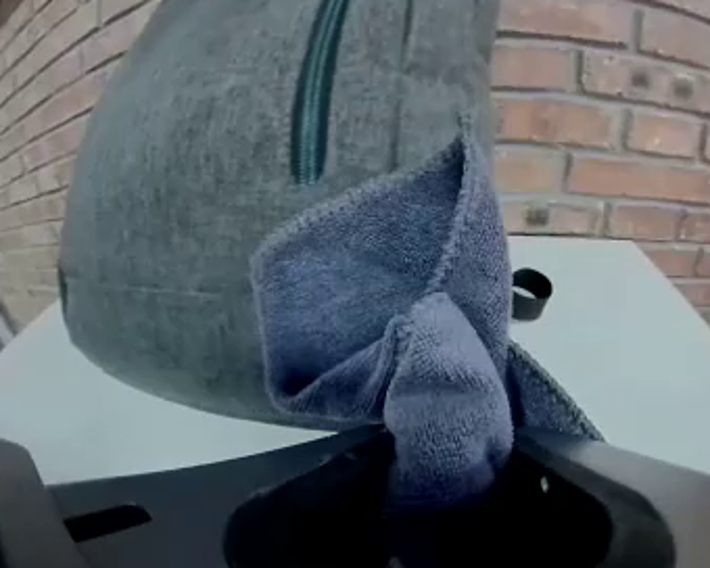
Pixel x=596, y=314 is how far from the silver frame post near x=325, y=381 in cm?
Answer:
Not in the image.
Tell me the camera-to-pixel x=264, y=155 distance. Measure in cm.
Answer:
Around 11.8 cm.
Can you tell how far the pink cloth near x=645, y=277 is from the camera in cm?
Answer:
Not in frame.
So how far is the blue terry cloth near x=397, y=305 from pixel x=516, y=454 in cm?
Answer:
Around 5.9 cm.
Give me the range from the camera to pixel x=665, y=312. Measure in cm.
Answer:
Around 19.7 cm.
